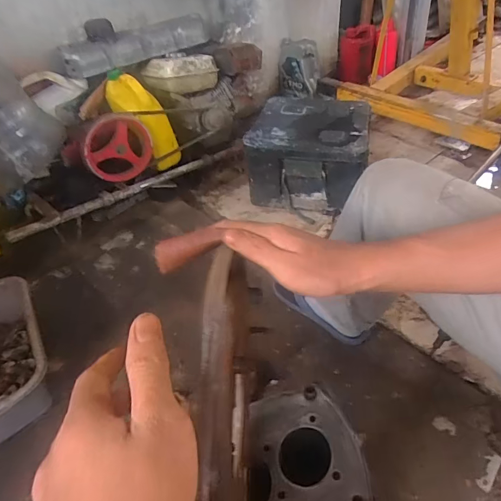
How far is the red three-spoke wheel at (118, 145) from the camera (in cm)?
112.7
